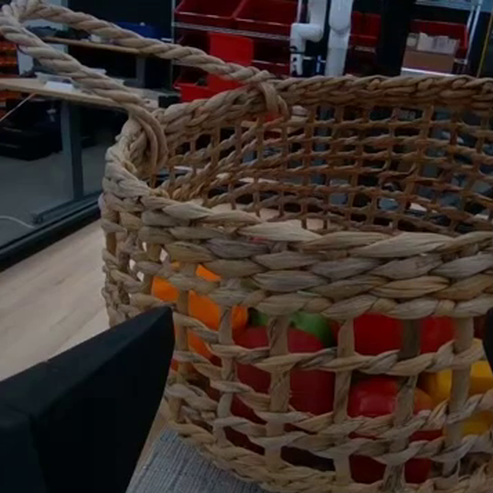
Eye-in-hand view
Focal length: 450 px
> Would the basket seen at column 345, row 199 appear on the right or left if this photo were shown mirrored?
left
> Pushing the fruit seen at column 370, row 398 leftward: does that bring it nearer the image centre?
yes
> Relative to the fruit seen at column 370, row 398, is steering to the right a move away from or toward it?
toward
